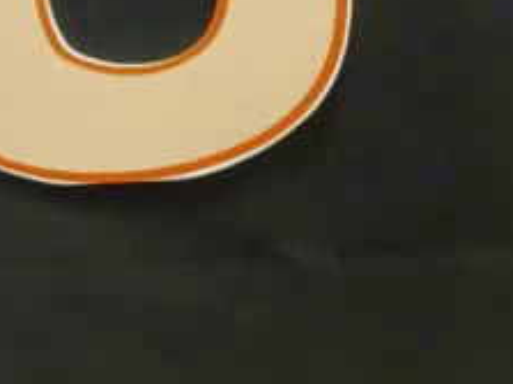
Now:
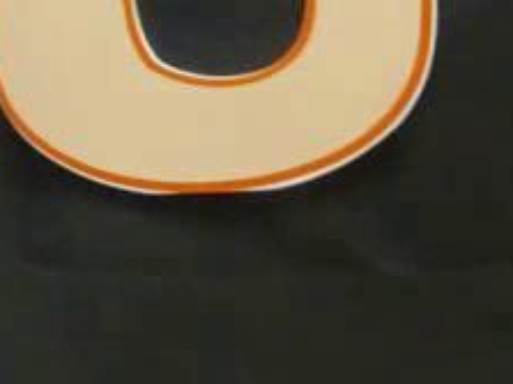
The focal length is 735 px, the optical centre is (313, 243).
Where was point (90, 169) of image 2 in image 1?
[4, 161]
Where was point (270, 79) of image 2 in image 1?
[182, 66]
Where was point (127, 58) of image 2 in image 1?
[39, 47]
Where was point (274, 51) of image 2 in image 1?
[187, 38]
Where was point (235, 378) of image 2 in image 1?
[156, 371]
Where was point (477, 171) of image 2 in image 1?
[395, 158]
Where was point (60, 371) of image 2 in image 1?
out of view
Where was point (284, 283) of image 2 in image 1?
[201, 275]
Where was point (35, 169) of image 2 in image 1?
out of view
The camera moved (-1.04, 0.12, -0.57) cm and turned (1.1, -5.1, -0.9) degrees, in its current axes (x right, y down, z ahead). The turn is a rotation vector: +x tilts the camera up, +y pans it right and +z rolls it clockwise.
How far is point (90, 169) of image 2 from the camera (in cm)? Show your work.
In image 1: (4, 161)
Lens distortion: too large to triangulate
Depth ≈ 43.4 cm
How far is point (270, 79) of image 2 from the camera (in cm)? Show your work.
In image 1: (182, 66)
Lens distortion: too large to triangulate
Depth ≈ 40.8 cm
